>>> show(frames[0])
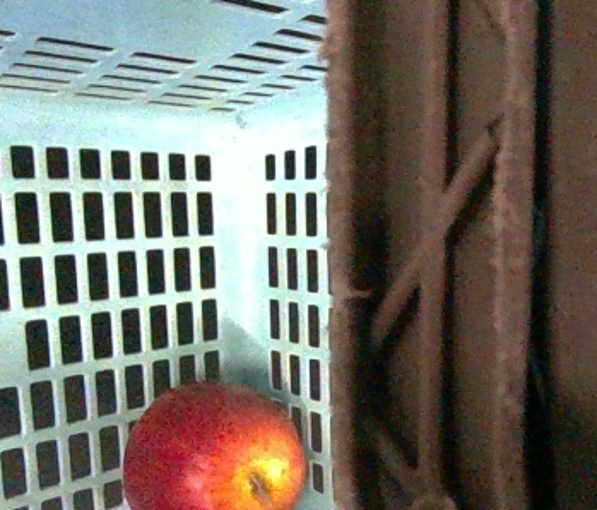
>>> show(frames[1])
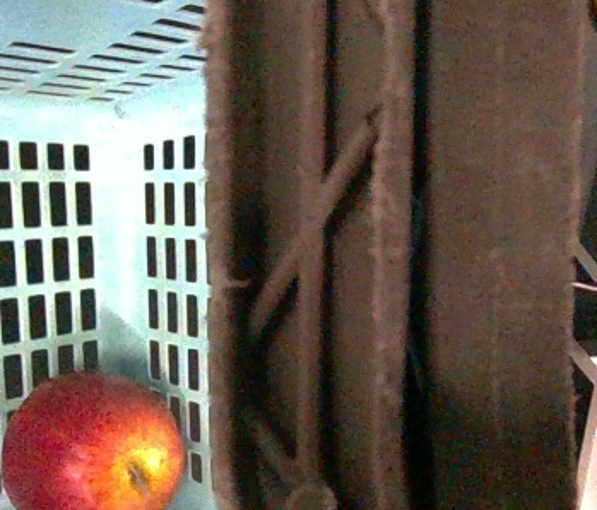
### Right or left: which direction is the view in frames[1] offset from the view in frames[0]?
right

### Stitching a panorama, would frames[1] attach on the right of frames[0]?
yes

